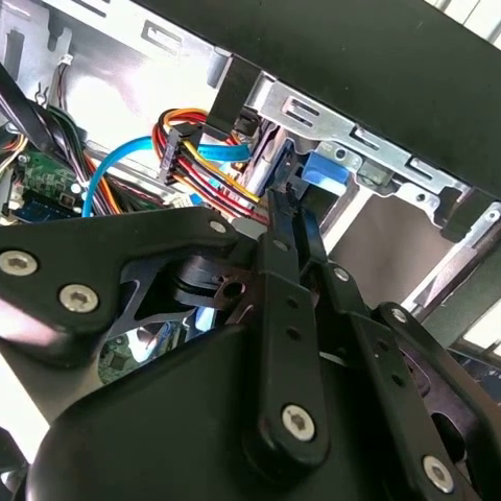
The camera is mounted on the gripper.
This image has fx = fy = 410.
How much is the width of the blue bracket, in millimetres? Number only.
11

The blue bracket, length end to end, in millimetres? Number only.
17

